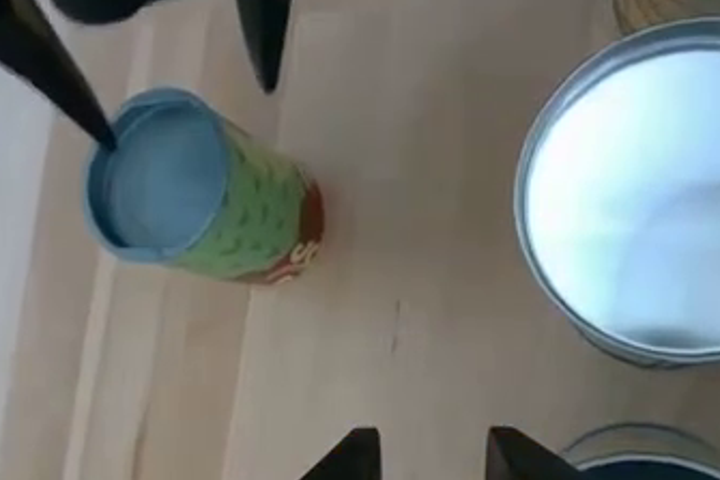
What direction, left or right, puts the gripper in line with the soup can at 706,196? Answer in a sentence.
In the photo, the soup can at 706,196 is found to the right of the gripper.
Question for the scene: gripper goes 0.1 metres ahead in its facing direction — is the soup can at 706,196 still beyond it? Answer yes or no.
No.
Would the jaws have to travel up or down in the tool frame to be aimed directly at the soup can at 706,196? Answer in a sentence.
In the gripper's own frame, the vertical direction toward the soup can at 706,196 is up.
